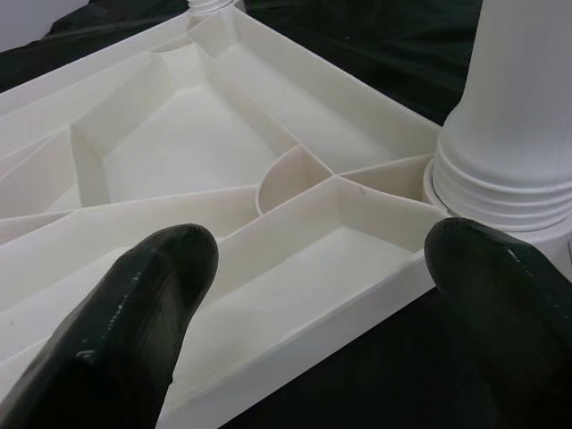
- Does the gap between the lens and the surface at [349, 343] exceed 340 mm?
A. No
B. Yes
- A. No
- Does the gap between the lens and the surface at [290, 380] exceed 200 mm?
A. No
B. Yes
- A. No
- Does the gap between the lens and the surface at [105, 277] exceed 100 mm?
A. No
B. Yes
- A. No
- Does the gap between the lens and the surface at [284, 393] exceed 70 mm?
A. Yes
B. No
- A. Yes
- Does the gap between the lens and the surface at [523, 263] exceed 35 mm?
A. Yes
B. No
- A. Yes
